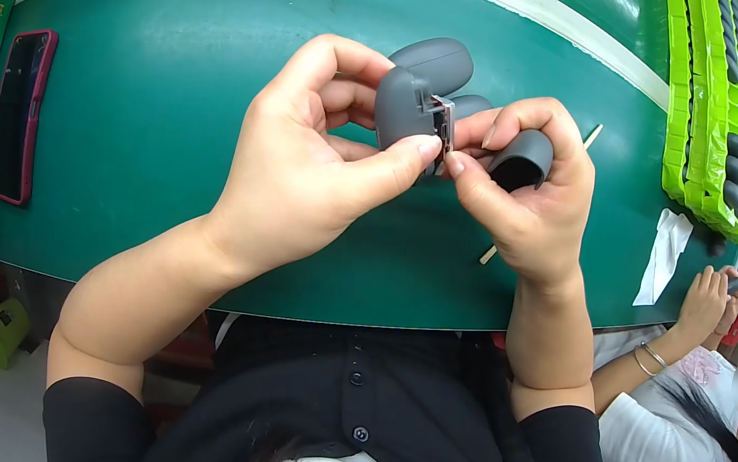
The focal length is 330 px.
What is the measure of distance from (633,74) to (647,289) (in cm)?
29.4

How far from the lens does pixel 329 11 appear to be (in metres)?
0.202

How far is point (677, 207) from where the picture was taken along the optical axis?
0.303 meters

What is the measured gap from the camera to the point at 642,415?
0.276 metres

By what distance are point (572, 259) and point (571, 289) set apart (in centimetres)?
4.0

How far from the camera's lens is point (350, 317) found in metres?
0.265

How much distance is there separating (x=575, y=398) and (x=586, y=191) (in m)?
0.222

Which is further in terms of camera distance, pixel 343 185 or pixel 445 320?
pixel 445 320

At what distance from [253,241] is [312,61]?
83 mm

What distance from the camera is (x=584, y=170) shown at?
0.458ft

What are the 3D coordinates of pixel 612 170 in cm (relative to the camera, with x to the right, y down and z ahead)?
(26.6, -7.0, 28.4)

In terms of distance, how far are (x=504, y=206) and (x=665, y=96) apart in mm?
366

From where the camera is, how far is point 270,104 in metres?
0.127

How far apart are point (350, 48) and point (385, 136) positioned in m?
0.047

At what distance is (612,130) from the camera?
267 millimetres

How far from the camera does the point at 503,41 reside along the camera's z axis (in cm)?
22.7

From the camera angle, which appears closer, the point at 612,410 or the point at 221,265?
the point at 221,265

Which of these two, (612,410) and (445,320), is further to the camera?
(612,410)

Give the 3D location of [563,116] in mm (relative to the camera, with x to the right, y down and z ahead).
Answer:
(93, -57, 132)

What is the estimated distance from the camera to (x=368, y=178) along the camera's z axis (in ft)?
0.447

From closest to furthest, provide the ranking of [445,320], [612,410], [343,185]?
[343,185] < [445,320] < [612,410]

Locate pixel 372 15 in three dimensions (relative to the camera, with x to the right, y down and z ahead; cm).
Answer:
(0.1, -16.1, 20.7)

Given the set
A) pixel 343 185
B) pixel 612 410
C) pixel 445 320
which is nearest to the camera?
pixel 343 185
